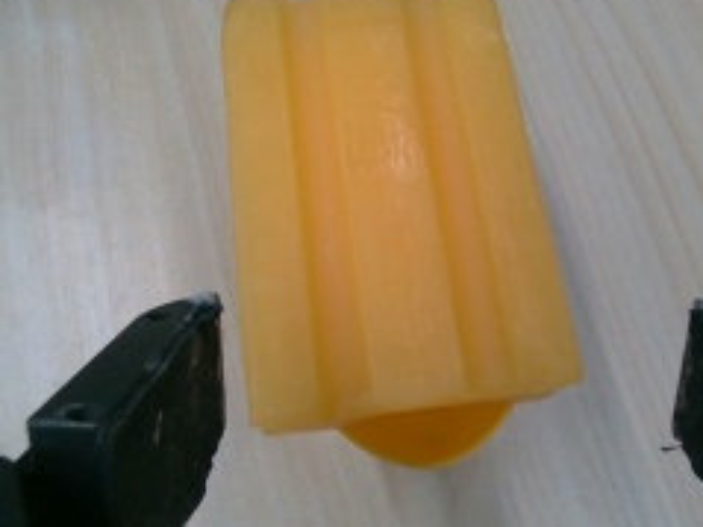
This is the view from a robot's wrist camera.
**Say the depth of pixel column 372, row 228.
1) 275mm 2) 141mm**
2)

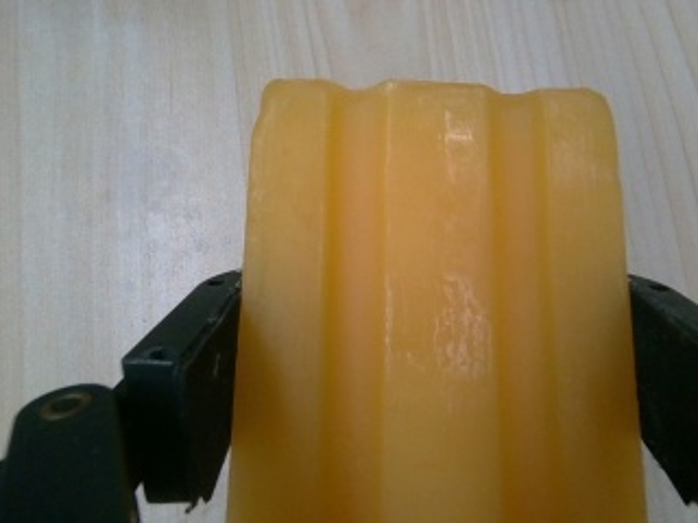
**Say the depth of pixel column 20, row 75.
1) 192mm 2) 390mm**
1)

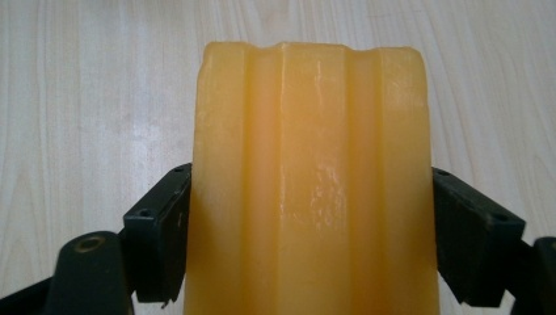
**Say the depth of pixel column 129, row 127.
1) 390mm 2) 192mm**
2)

